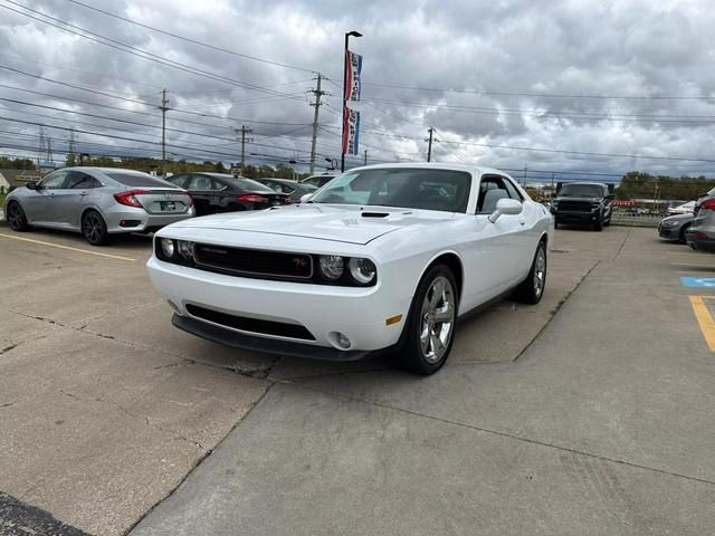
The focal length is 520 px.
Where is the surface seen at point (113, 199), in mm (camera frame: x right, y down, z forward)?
(-4006, -1127, 8492)

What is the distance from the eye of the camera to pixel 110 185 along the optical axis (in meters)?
8.68

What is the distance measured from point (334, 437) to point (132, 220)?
7.07m

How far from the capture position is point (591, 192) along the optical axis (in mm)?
18797

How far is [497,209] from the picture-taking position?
4.04 metres

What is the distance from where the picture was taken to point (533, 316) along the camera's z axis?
5141mm

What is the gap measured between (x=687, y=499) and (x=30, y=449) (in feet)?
9.62

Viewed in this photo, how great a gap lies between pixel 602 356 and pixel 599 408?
101 cm

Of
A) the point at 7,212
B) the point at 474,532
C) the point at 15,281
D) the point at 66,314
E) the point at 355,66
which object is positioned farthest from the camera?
the point at 355,66

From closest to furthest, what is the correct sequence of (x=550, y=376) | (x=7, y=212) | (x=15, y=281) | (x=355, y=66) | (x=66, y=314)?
1. (x=550, y=376)
2. (x=66, y=314)
3. (x=15, y=281)
4. (x=7, y=212)
5. (x=355, y=66)

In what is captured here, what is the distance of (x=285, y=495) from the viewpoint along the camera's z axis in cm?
216

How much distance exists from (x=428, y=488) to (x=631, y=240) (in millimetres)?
14829

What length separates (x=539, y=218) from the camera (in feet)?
18.4

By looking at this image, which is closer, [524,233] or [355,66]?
[524,233]

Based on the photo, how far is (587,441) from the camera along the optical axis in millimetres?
2627

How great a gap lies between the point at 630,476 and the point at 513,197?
3.48 metres

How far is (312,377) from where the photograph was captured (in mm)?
3375

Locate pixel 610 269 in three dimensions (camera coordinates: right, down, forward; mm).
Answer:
(4209, 28, 8609)

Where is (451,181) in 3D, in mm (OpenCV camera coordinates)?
(778, -714, 4266)

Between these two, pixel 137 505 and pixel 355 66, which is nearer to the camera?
pixel 137 505

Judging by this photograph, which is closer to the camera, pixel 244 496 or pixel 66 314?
pixel 244 496

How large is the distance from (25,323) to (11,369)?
110cm

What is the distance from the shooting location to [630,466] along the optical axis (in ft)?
7.87
